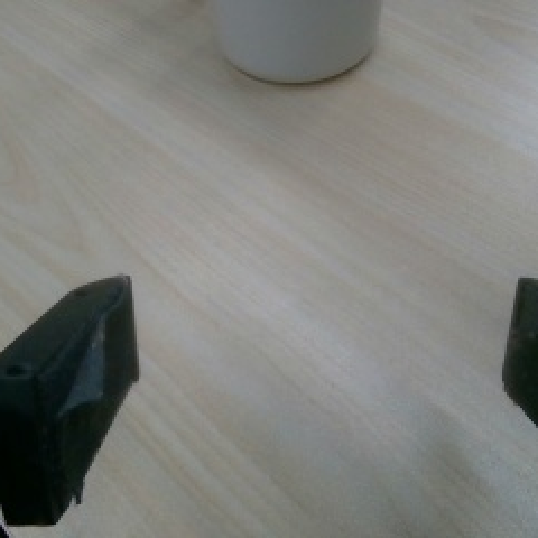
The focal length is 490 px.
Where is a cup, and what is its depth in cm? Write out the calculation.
Position in the image: (299, 39)
Endpoints: (218, 42), (375, 42)
Apparent span = 375 - 218 = 157 px
Actual span ≈ 6.5 cm
Distance from the camera = focal length × actual span / apparent span = 490 × 6.5 / 157 = 20.3 cm
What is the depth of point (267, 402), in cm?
13.4
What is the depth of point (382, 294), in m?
0.15
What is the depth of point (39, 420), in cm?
6.3
